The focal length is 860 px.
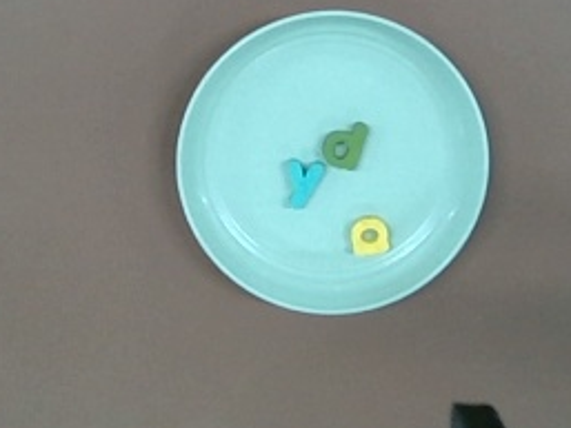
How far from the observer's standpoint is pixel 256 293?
1.886 ft

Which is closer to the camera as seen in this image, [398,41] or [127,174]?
[398,41]

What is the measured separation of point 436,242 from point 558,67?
13.9cm

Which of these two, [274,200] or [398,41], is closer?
[398,41]

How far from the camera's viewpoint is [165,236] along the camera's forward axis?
586 millimetres

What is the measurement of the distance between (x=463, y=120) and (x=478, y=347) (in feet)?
0.533

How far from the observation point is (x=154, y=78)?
0.556m

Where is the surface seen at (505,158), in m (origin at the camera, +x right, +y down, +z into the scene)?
(0.145, -0.038, 0.571)

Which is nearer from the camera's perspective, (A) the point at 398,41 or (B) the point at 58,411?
(A) the point at 398,41

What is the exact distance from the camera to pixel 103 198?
1.900ft

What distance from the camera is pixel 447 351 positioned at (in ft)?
1.996

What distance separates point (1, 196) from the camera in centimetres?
57.8

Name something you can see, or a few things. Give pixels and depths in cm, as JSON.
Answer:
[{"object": "green plate", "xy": [245, 238], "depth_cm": 58.0}]

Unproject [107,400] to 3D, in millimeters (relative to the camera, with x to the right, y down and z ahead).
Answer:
(-125, 129, 619)

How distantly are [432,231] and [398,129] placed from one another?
7.1 centimetres

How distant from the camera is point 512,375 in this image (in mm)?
613

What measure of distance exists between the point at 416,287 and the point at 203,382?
16.5 centimetres

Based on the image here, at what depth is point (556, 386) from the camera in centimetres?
61.6
